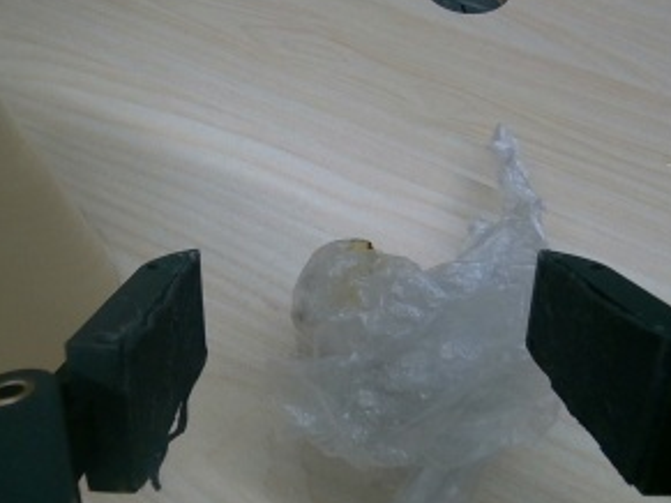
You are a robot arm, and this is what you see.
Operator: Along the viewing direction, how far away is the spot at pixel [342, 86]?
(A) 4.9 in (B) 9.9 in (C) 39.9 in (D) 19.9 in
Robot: B
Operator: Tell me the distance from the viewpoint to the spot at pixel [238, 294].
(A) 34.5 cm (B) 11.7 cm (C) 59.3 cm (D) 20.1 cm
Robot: D
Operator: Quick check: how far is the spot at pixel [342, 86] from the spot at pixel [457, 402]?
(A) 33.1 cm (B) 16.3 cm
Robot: B
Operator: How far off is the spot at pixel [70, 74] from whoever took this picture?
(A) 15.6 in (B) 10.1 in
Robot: B
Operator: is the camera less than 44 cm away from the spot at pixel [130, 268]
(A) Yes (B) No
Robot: A
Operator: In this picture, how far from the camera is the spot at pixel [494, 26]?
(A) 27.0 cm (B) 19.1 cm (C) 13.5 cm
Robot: A
